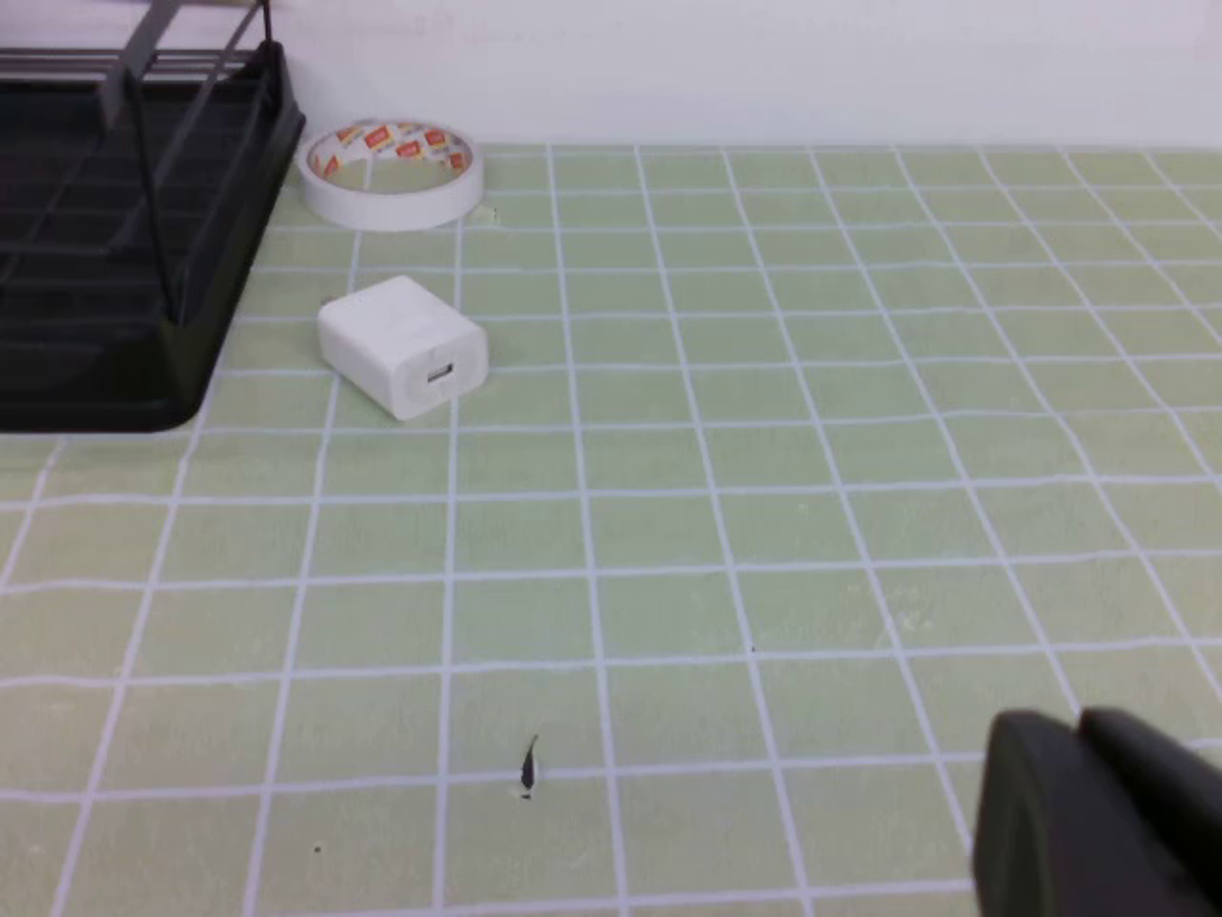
1. If the robot collected items in top-down order as shown in the photo, which of the tape roll or the white block near (401, 344) would be collected later?
the white block
2. To tow the white block near (401, 344) closer to the centre of the photo, which side of it should the rope be tied to, right or left?
right
3. From the middle of the image, which direction, right or left, should a sideways sweep go so that it reaches the border having never met the tape roll?
right
